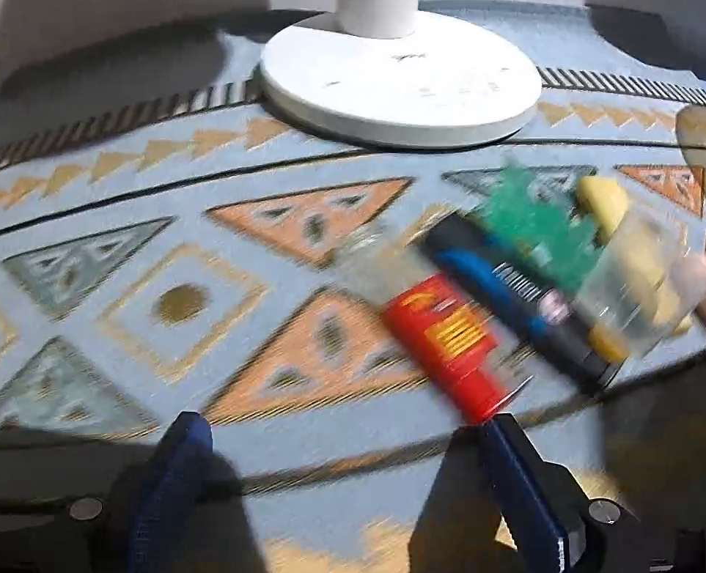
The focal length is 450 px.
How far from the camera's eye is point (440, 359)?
0.13 metres

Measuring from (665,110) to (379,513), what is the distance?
0.32 m

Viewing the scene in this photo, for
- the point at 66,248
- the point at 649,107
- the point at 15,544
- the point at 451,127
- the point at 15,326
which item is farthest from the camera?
the point at 649,107

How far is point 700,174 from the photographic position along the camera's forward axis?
20.8cm

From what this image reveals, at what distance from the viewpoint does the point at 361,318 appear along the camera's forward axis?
0.473ft

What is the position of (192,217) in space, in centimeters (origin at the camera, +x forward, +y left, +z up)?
(17.0, 6.4, 2.8)

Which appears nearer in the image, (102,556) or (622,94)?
(102,556)

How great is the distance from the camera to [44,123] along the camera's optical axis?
22.1cm

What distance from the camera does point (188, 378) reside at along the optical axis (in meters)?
0.13

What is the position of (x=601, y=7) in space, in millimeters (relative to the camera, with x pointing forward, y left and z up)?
(305, -226, 254)

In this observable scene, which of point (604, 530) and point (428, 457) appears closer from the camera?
point (604, 530)

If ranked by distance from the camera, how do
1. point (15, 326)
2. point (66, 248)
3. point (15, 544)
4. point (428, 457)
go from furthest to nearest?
point (66, 248) > point (15, 326) > point (428, 457) > point (15, 544)

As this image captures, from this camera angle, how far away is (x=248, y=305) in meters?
0.15

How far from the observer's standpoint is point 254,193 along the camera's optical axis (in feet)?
0.58

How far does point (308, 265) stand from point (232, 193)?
5.1 centimetres

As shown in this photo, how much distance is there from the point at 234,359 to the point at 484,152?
146 mm

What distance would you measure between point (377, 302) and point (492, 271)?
0.129ft

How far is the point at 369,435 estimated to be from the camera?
12.1 cm

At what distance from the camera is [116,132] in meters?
0.21

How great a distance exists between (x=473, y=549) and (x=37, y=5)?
0.39 m

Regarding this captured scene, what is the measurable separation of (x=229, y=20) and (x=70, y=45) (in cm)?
12.4

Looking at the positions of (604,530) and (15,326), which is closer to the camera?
(604,530)

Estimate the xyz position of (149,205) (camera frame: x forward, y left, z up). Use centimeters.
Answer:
(17.5, 8.6, 3.5)
